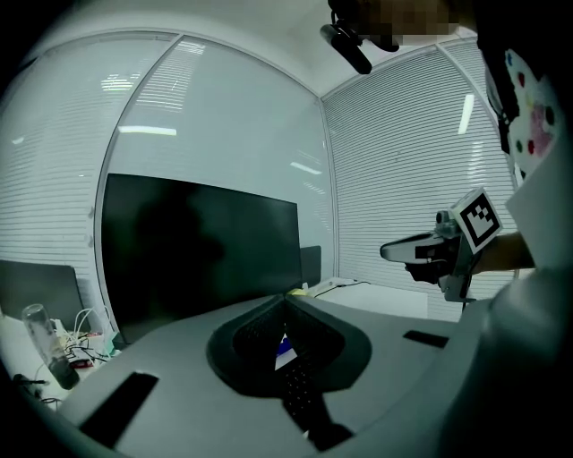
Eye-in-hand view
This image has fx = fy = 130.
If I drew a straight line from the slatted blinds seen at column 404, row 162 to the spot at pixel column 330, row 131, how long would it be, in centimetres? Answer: The distance is about 65.9 centimetres.
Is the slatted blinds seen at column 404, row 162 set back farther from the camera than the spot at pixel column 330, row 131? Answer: No
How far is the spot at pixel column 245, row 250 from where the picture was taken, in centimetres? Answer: I'd estimate 38.7 centimetres.
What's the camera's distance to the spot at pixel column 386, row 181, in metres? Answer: It's about 0.691 metres away.
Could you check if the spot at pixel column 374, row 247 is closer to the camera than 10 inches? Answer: No
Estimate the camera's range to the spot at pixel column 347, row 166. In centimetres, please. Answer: About 89.5 centimetres from the camera.
